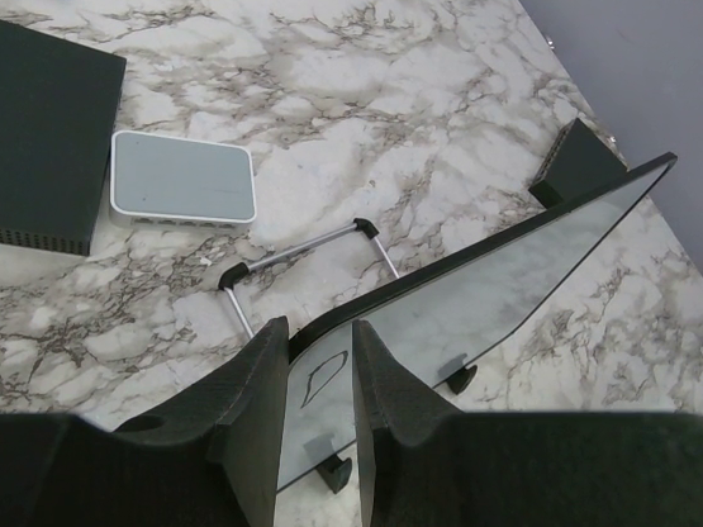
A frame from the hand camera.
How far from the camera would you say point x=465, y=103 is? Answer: 60.1 centimeters
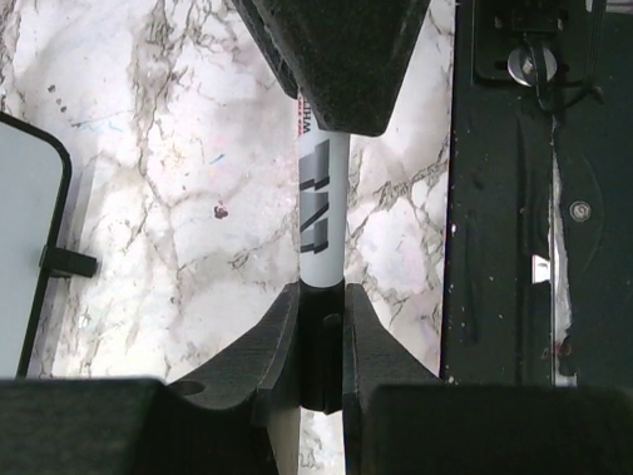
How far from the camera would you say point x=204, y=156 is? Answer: 32.2 centimeters
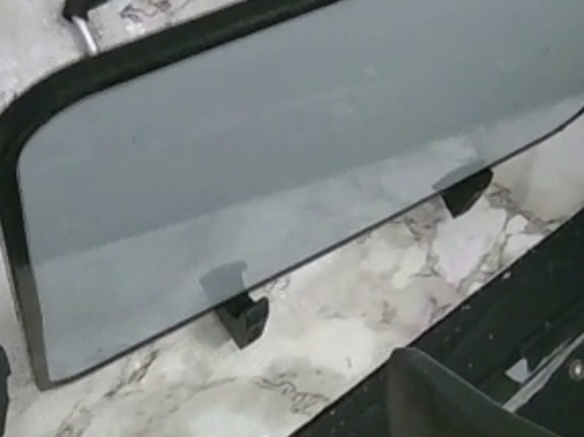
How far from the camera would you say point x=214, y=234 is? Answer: 26.9 centimeters
